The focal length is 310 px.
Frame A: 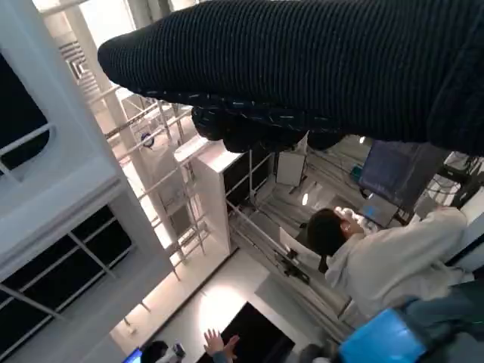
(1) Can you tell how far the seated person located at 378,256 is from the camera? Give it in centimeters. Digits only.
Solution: 115.3
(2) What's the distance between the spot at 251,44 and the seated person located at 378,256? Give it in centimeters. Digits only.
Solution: 124.4
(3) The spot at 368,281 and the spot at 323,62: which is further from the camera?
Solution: spot at 368,281
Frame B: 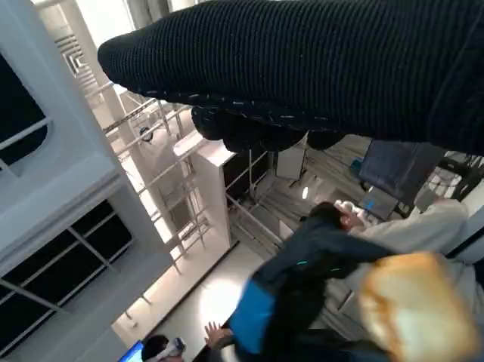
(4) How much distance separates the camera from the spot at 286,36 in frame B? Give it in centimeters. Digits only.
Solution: 6.4
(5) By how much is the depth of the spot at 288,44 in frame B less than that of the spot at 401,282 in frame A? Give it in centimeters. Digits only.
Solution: 104.0
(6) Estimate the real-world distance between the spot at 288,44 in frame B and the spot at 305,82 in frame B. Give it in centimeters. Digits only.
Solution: 0.9
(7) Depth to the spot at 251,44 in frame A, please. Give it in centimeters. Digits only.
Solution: 7.0
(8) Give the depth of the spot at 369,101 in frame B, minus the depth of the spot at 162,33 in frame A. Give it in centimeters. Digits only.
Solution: -2.2
